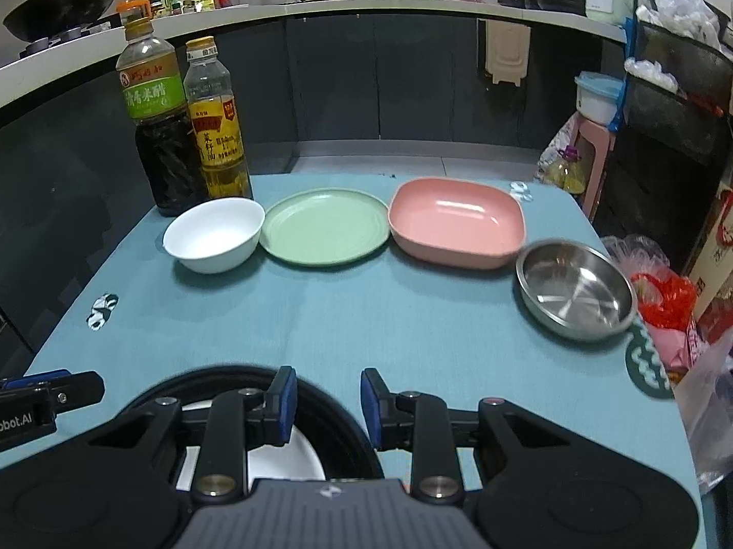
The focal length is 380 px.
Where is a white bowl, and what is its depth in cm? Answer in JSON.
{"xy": [217, 234], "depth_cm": 40.6}
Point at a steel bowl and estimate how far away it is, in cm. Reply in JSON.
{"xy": [572, 287], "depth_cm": 31.6}
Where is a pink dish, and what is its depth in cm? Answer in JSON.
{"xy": [441, 220], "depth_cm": 41.1}
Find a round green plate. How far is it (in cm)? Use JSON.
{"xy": [316, 227], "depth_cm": 42.0}
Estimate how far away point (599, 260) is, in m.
0.311
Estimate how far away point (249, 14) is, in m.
1.000
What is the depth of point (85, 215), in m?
0.516
